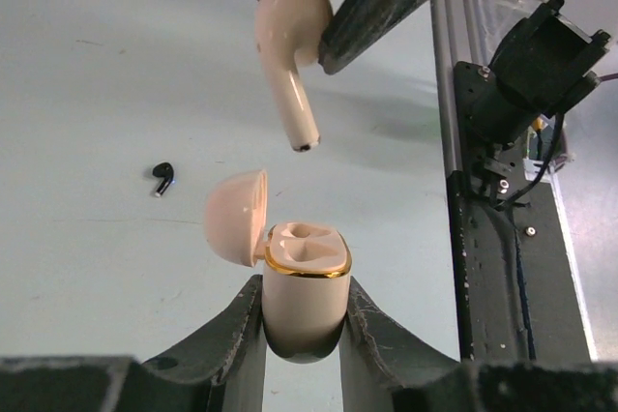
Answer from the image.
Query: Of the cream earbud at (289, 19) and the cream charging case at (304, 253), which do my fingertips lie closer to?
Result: cream charging case
